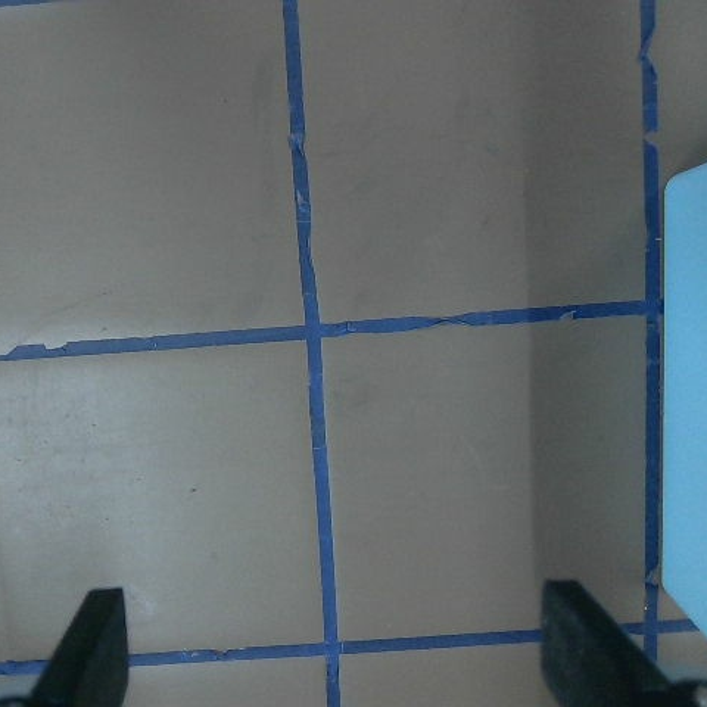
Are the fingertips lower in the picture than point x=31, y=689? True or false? false
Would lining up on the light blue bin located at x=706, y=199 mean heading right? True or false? true
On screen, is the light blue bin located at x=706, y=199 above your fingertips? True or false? true
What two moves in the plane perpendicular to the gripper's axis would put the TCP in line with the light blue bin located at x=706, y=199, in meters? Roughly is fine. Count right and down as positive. [0.25, -0.12]
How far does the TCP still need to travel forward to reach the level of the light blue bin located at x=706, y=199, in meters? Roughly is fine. 0.28
